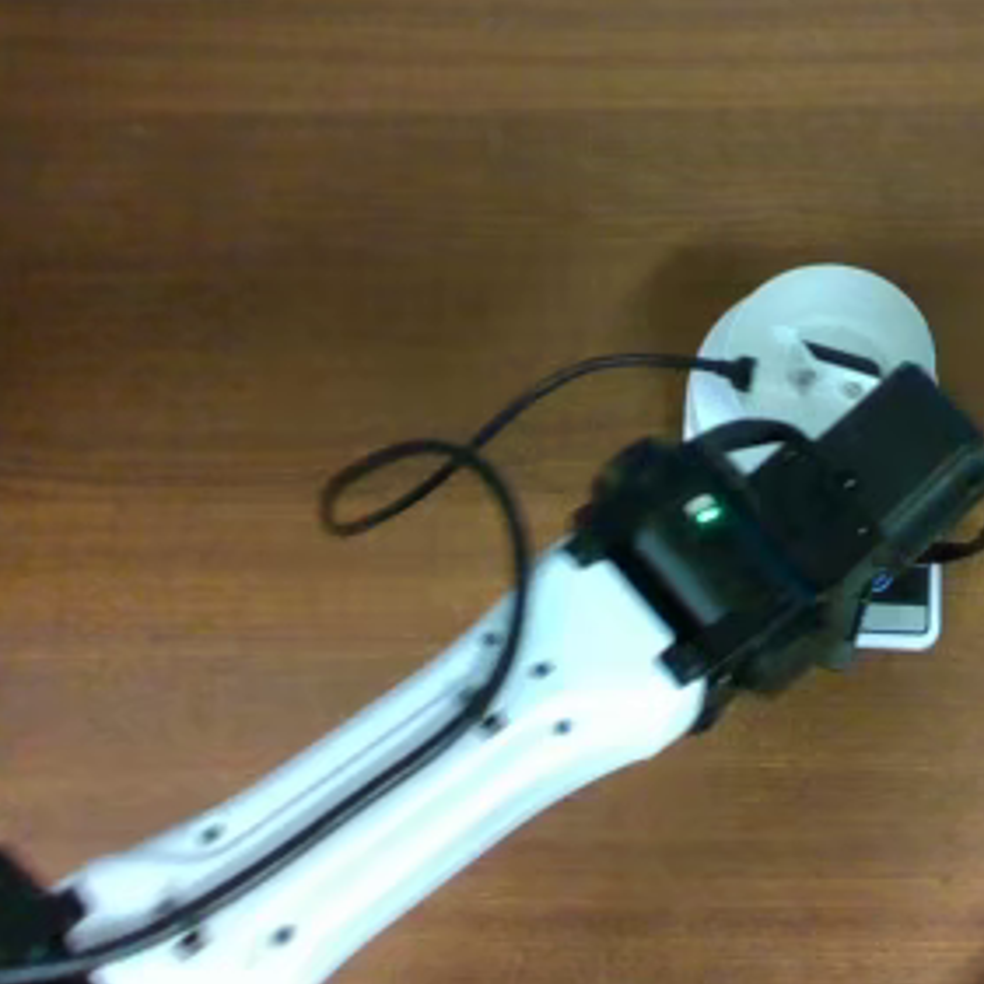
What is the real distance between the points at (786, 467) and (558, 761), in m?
0.142
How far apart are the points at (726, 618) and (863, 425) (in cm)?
10.2
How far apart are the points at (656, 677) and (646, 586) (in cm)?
2.9
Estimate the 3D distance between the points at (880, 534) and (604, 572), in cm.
10.7
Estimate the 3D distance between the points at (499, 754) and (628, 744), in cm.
4.3
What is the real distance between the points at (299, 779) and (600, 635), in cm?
9.3
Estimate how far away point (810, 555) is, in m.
0.495
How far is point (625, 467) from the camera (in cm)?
51.2
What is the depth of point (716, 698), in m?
0.497
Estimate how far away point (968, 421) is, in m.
0.540
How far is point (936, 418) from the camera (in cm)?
54.1
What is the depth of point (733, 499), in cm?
49.7
